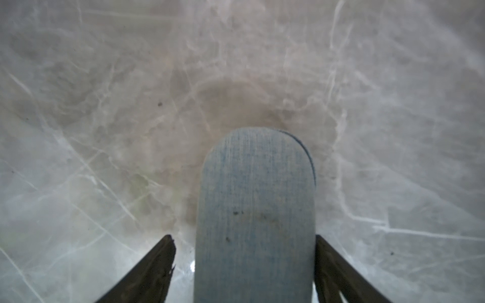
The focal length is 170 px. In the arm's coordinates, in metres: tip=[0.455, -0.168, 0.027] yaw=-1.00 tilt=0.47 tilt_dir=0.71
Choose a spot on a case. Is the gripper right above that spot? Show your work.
Case: pixel (254, 210)
Going straight down, the gripper lands at: (241, 245)
Offset right in the picture ≈ 0.007 m
Offset up in the picture ≈ 0.024 m
Picture right, in the arm's axes = (cos(yaw), sin(yaw)) = (cos(-1.00), sin(-1.00)) = (0.540, -0.841)
Picture up, in the arm's axes = (-sin(yaw), cos(yaw)) = (0.841, 0.540)
Move = offset right · picture right + offset up · picture up = 0.007 · (0.540, -0.841) + 0.024 · (0.841, 0.540) = (0.024, 0.007) m
Goal = tip + move = (0.455, -0.168) + (0.024, 0.007) = (0.479, -0.161) m
Distance to move = √(0.024² + 0.007²) = 0.025 m
Lined up (within 0.02 m)? 0.025 ≥ 0.02, so no
